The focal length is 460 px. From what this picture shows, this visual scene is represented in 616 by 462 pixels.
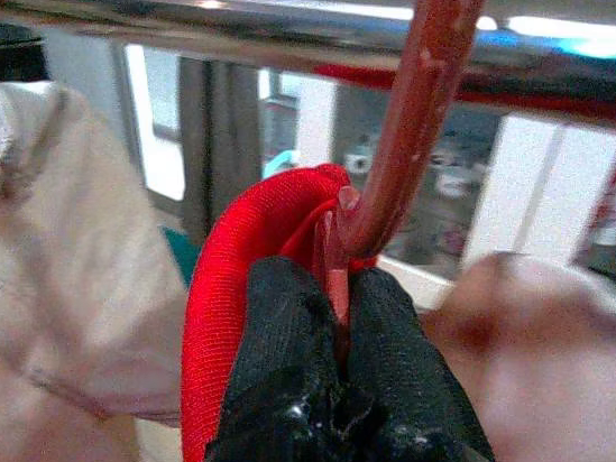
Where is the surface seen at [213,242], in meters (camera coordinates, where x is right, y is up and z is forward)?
(-0.026, -0.003, 0.123)

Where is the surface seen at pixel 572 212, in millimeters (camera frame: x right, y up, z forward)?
(287, 20, 503)

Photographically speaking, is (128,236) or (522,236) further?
(522,236)

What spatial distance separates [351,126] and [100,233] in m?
0.423

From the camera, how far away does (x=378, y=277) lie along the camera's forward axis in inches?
3.34

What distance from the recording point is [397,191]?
6.1 cm

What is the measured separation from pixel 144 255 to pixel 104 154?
3.90 inches

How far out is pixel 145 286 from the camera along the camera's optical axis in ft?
1.377

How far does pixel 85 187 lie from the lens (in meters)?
0.371

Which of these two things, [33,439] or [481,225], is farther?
[481,225]

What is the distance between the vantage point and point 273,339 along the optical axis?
0.064 m

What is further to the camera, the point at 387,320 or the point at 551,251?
the point at 551,251

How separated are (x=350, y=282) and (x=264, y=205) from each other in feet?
0.164

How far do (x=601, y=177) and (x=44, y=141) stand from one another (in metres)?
0.513

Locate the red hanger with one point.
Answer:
(411,120)

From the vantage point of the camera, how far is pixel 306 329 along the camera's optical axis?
66 millimetres

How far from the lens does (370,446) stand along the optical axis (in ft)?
0.188

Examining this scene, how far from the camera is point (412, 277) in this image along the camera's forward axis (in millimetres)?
700
